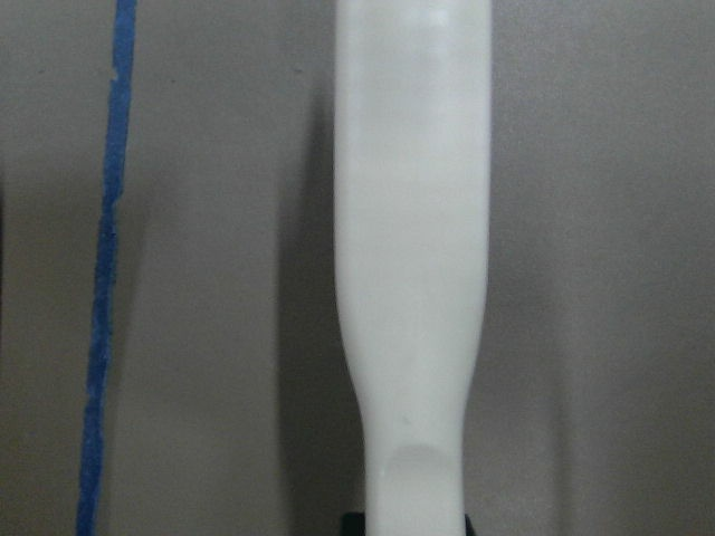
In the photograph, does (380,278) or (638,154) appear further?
(638,154)

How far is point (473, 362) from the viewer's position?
5.02 inches

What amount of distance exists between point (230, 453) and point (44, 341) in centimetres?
9.6

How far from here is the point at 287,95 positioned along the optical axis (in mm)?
232

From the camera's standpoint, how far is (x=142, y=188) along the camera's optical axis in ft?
0.757

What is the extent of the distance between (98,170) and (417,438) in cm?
19.1

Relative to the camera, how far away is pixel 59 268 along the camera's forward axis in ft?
0.752

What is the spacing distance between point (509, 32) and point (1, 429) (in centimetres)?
28.4

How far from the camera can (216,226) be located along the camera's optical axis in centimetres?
22.8

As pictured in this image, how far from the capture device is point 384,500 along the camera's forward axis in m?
0.119

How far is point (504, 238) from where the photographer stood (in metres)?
0.223

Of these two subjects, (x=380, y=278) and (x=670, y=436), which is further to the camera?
(x=670, y=436)

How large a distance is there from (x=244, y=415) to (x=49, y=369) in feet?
0.290

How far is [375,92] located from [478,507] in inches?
6.89

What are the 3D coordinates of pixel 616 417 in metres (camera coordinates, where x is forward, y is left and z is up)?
(0.216, -0.107, -0.063)

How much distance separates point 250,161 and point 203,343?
83 millimetres

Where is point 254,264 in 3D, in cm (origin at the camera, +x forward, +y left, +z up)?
(22.6, 4.6, 0.1)

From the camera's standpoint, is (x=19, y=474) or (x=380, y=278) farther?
(x=19, y=474)

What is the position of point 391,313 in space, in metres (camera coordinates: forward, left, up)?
(0.120, -0.008, -0.011)

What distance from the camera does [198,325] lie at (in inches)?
8.87

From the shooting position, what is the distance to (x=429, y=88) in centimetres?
12.2
